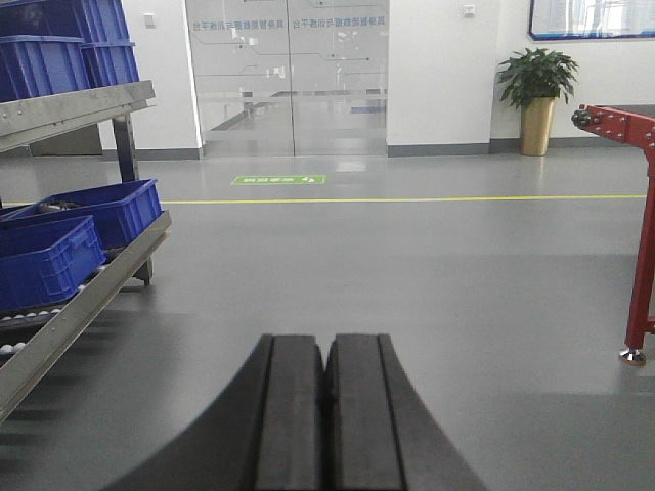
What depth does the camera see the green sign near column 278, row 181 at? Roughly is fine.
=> Its depth is about 403 cm.
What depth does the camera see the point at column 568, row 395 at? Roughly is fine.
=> Its depth is about 150 cm.
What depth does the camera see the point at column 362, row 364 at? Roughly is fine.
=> Its depth is about 11 cm.
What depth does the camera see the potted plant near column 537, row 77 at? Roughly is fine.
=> Its depth is about 439 cm.
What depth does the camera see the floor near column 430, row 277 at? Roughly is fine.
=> Its depth is about 226 cm.
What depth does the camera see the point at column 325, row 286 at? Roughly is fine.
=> Its depth is about 221 cm.
